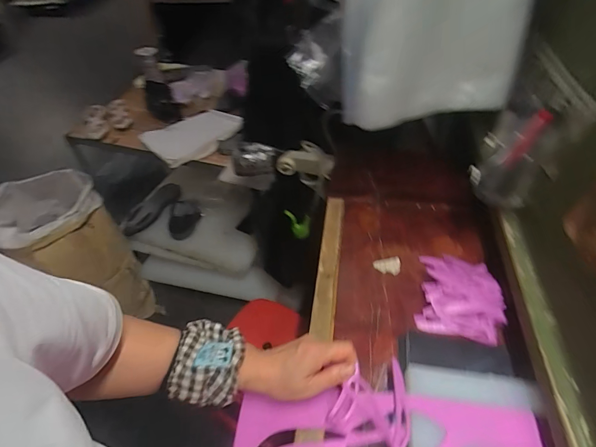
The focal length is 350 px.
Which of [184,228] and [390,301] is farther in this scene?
[184,228]

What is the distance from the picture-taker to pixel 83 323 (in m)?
0.265

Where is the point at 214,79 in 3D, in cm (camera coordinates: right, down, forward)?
(-33.7, -58.3, 140.6)

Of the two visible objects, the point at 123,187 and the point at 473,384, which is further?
the point at 123,187

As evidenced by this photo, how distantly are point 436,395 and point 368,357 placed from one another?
93 millimetres

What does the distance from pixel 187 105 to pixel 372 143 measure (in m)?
0.808

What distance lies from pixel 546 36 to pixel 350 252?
409 mm

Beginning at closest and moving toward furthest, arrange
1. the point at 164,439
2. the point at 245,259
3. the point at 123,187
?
the point at 164,439 → the point at 245,259 → the point at 123,187

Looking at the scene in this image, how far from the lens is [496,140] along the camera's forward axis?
470mm

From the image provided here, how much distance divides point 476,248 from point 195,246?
3.778 ft

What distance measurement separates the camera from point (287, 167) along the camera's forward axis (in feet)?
2.720

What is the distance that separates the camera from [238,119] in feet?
4.001

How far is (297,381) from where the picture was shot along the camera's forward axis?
37.7 centimetres

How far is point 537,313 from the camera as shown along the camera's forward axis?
0.409m

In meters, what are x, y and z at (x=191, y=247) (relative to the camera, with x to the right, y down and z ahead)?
(-0.454, 0.102, 1.480)

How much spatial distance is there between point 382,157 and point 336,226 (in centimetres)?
35.2

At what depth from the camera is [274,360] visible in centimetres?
38.8

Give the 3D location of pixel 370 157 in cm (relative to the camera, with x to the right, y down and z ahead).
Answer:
(18.1, -16.6, 86.8)

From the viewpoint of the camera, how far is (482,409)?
1.290ft

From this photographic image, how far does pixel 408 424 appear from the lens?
380 millimetres

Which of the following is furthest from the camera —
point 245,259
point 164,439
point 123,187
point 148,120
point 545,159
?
point 123,187

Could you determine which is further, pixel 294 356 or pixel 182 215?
pixel 182 215

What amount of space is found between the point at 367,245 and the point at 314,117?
663 mm
